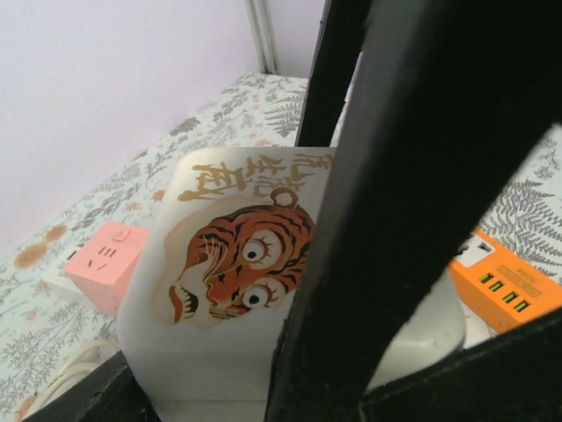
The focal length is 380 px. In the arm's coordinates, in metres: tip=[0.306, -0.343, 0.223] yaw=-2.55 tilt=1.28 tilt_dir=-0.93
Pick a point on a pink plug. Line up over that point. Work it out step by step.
Pink plug: pixel (100, 267)
Where the gripper would land: (289, 347)
Gap right in the image ≈ -0.174 m
Gap up in the image ≈ 0.148 m
Image right, in the arm's axes = (cos(yaw), sin(yaw)) = (cos(-2.55), sin(-2.55)) = (-0.830, -0.558)
Image up, in the arm's axes = (-sin(yaw), cos(yaw)) = (0.558, -0.830)
Move = gap right × image right + gap up × image up = -0.174 × (-0.830, -0.558) + 0.148 × (0.558, -0.830) = (0.227, -0.026) m
New position = tip + move = (0.306, -0.343) + (0.227, -0.026) = (0.533, -0.369) m
Distance to move = √(0.227² + (-0.026)²) = 0.228 m
Lined up before the move (within 0.02 m)? 0.228 ≥ 0.02, so no
